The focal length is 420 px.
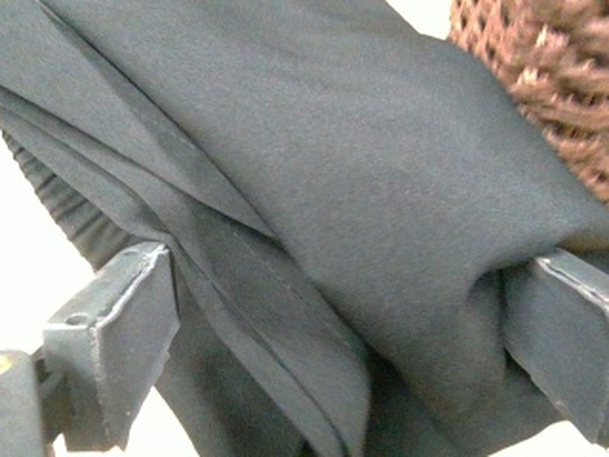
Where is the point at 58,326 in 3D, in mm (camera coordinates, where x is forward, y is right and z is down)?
(62, -37, 15)

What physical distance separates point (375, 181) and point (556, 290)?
0.041 m

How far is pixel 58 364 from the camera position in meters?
0.063

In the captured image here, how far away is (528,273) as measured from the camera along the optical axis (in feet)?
0.285

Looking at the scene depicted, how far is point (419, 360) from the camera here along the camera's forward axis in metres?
0.089

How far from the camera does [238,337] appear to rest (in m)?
0.102

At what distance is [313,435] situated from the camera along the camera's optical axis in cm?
9.1

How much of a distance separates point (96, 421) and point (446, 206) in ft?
0.252

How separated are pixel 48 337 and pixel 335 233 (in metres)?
0.057

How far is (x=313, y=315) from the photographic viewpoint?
0.100m

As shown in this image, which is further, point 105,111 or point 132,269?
point 105,111

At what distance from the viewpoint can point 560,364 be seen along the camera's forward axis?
0.077m

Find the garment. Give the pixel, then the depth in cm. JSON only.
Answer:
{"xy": [324, 172], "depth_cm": 9.5}

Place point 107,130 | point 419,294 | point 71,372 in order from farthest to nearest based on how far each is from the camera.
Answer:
point 107,130
point 419,294
point 71,372

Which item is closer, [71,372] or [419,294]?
[71,372]

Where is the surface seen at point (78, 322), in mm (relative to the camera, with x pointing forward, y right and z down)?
(65, -36, 15)

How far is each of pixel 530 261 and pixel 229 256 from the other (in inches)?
2.80

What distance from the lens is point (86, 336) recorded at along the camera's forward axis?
6.2 centimetres
